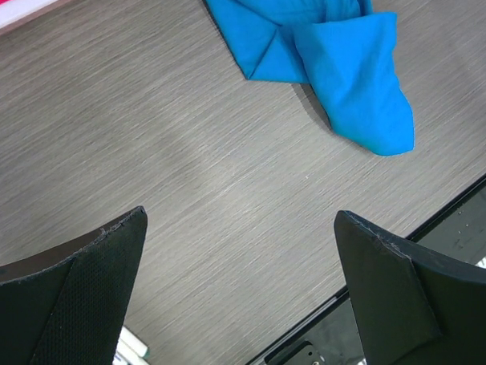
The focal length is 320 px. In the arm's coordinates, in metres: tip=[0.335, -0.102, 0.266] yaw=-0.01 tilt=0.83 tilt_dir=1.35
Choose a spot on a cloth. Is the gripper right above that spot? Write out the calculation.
Cloth: pixel (314, 32)
Spot straight below the gripper: (198, 174)
Offset right in the image ≈ 0.123 m
Offset up in the image ≈ 0.162 m
Image right, in the arm's axes = (cos(yaw), sin(yaw)) = (cos(-0.01), sin(-0.01)) = (1.000, -0.010)
Image up, in the arm's axes = (-sin(yaw), cos(yaw)) = (0.010, 1.000)
Move = offset right × image right + offset up × image up = 0.123 × (1.000, -0.010) + 0.162 × (0.010, 1.000) = (0.125, 0.161) m
Goal = tip + move = (0.335, -0.102) + (0.125, 0.161) = (0.460, 0.059) m
Distance to move = √(0.125² + 0.161²) = 0.204 m
Lined up (within 0.02 m)? 0.204 ≥ 0.02, so no
